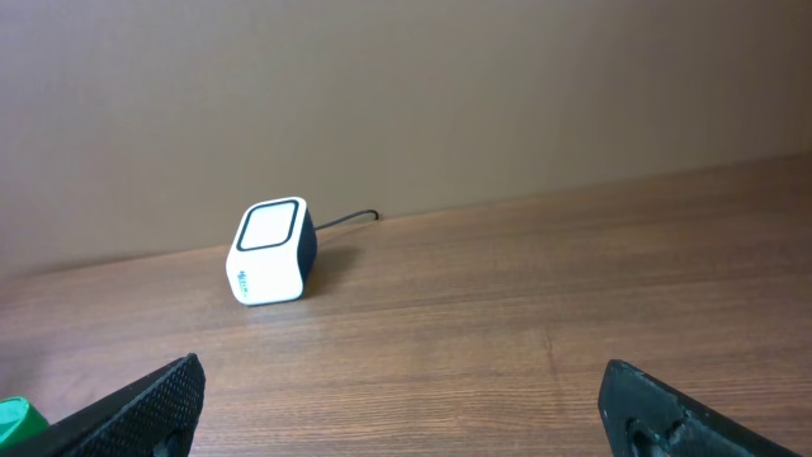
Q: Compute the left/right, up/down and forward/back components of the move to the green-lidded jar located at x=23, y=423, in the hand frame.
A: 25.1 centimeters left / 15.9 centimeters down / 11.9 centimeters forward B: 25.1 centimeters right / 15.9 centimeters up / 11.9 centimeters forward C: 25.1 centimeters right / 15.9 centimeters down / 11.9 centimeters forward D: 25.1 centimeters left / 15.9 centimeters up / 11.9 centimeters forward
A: A
